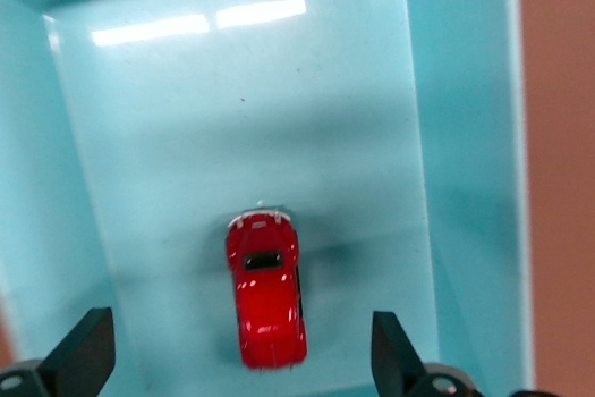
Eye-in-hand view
Operator: For a robot that picked up the blue box at (153,65), which way would it carry it to reach the toy, left or right in the frame?
Robot: right
Operator: Up or down: where is the toy in the image relative to the blue box at (153,65)?
Robot: down
Operator: I'm curious, is the toy narrower than 9 cm?
Robot: yes
